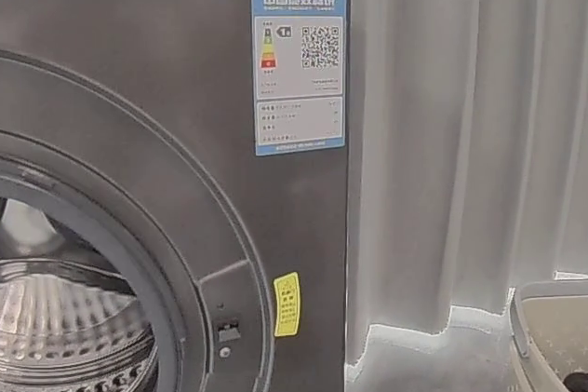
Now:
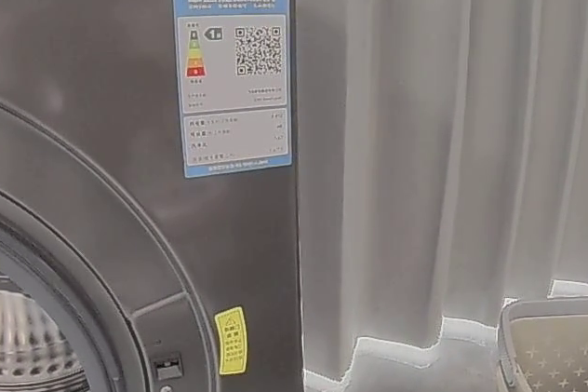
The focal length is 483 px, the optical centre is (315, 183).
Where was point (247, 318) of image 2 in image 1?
[301, 283]
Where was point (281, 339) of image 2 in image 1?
[329, 303]
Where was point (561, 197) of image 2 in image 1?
[563, 191]
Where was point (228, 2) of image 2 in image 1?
[296, 5]
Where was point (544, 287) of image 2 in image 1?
[548, 277]
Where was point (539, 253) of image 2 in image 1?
[542, 245]
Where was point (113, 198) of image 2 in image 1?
[193, 173]
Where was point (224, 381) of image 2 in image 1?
[278, 342]
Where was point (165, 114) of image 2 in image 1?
[241, 99]
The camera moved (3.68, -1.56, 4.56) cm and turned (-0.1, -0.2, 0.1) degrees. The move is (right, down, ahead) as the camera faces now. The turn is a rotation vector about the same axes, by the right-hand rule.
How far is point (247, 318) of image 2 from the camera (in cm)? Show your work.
Match in image 1: (301, 283)
Lens distortion: small
Without the rotation = (301, 283) rotated by (0.1, 0.2, -0.1) degrees = (303, 282)
Shift in x = 303 - 247 = 56 px
Pixels from centre = 303 - 315 = -12 px
Depth = (focal length * move right - pixels from centre * move ahead) / shift = (483 * 3.68 - (-12) * 4.56) / 56 = (1777.44 - (-54.72)) / 56 = 1832.16 / 56 = 32.7 cm
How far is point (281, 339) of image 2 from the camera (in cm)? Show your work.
Match in image 1: (329, 303)
Lens distortion: small
Without the rotation = (329, 303) rotated by (0.1, 0.2, -0.1) degrees = (331, 302)
Shift in x = 331 - 281 = 50 px
Pixels from centre = 331 - 315 = 16 px
Depth = (focal length * move right - pixels from centre * move ahead) / shift = (483 * 3.68 - 16 * 4.56) / 50 = (1777.44 - 72.96) / 50 = 1704.48 / 50 = 34.1 cm
